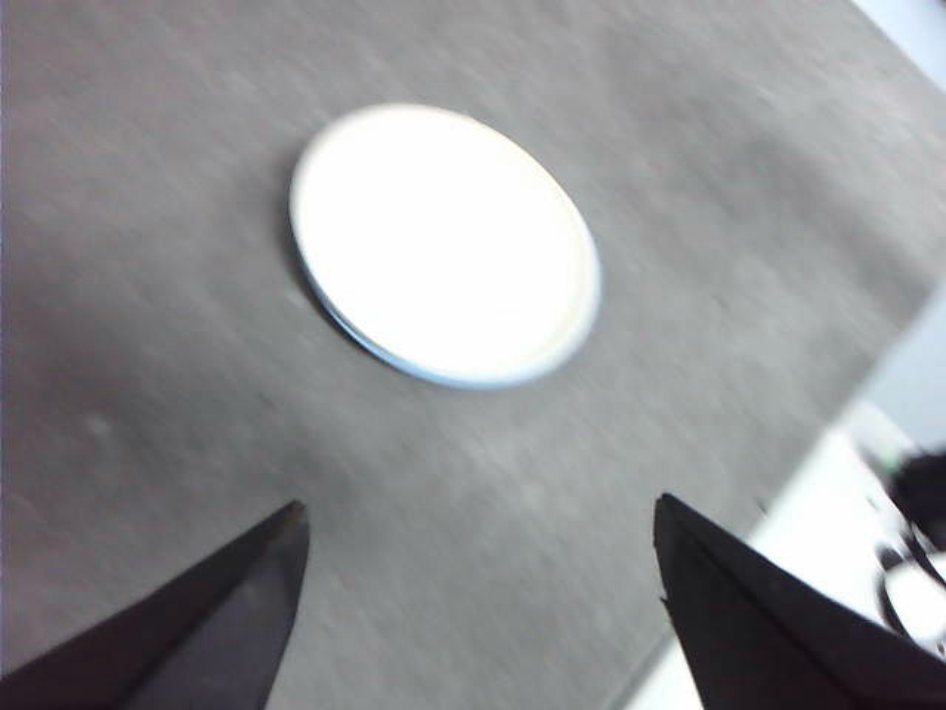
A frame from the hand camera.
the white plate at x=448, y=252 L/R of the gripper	left
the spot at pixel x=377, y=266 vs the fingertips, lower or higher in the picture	higher
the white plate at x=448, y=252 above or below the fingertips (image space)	above
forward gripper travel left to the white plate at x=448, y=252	35 cm
